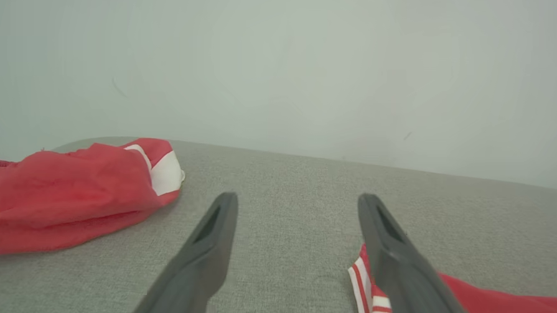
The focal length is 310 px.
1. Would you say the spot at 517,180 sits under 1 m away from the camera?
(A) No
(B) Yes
B
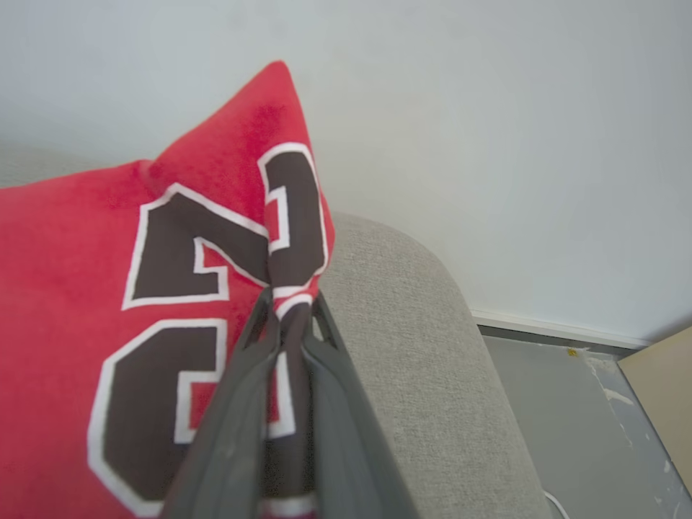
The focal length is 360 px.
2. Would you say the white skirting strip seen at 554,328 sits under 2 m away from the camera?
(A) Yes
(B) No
A
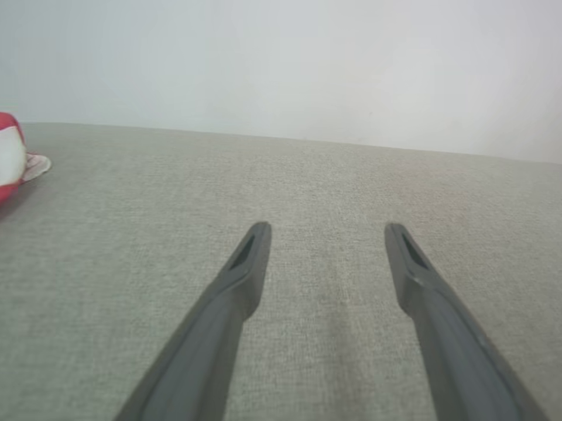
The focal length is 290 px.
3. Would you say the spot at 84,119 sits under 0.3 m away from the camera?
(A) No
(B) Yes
A
